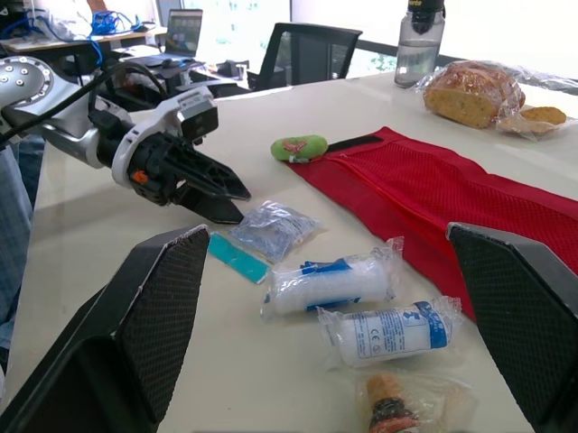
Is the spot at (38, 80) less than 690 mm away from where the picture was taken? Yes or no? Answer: Yes
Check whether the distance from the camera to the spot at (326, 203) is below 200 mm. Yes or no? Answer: No
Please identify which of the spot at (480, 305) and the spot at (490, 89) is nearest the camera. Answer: It looks like the spot at (480, 305) is nearer.
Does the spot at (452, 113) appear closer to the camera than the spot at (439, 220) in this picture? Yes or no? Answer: No
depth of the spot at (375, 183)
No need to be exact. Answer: About 381 mm.
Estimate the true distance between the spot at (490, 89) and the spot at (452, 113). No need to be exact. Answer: Around 63 mm.
